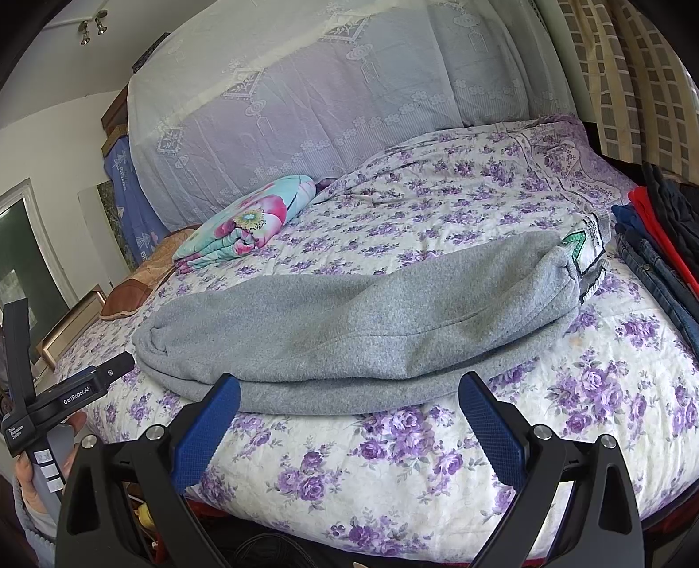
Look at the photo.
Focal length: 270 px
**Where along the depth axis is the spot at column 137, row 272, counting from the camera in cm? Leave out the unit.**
81.3

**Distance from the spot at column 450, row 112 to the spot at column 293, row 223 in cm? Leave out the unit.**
63.2

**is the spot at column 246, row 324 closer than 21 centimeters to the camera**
No.

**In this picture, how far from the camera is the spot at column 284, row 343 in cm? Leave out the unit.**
31.5

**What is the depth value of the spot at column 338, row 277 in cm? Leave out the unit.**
35.1

